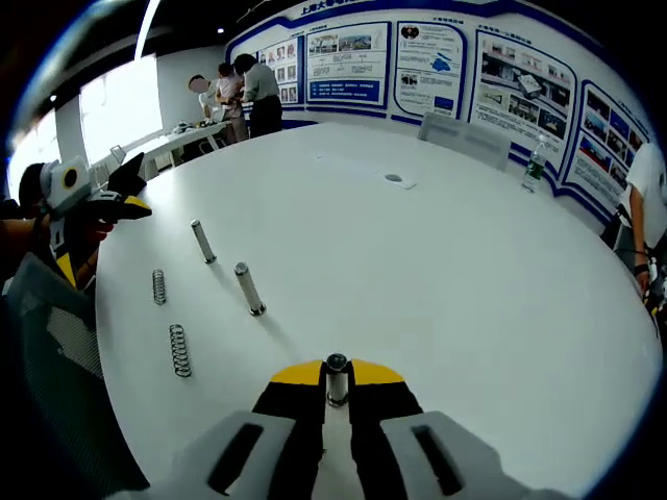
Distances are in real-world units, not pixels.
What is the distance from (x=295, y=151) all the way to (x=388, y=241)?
462 mm

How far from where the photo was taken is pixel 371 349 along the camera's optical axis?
0.565 ft

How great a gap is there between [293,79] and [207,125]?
141.8 centimetres

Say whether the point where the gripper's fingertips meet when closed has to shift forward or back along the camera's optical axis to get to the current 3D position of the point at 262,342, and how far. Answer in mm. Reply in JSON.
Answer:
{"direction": "forward", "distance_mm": 48}

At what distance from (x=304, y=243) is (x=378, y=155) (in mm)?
439

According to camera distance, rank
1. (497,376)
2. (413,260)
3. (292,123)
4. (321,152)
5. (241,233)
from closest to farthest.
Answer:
(497,376)
(413,260)
(241,233)
(321,152)
(292,123)

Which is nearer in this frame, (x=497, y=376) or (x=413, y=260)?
(x=497, y=376)

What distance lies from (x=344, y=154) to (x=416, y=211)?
1.065ft

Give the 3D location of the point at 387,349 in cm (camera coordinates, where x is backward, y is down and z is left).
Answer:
(-17.2, 7.8, -4.2)

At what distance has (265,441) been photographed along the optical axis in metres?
0.044

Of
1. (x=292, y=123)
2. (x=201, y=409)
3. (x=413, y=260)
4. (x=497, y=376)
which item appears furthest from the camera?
(x=292, y=123)

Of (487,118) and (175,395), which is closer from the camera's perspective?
(175,395)

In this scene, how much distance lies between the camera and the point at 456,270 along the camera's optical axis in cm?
24.3

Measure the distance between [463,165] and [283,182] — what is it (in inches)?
23.32

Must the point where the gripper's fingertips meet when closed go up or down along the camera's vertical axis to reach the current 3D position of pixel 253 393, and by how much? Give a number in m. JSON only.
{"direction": "down", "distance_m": 0.043}

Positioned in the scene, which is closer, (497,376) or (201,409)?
(201,409)

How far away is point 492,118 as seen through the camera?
1.212 meters

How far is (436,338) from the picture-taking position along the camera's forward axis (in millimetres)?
178

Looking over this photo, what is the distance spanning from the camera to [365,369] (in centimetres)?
9.4

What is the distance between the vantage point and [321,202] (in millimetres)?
352

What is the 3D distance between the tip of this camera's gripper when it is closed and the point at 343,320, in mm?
69

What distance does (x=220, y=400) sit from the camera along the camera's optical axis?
0.424 ft

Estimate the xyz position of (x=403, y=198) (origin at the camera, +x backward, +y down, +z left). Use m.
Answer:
(-0.374, -0.107, -0.119)

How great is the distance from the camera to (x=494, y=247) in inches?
11.09

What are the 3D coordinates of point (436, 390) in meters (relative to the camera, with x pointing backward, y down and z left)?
(-0.142, 0.107, -0.080)

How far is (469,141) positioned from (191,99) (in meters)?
4.566

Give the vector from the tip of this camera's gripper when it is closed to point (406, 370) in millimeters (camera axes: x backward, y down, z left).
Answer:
(-32, 30, -53)
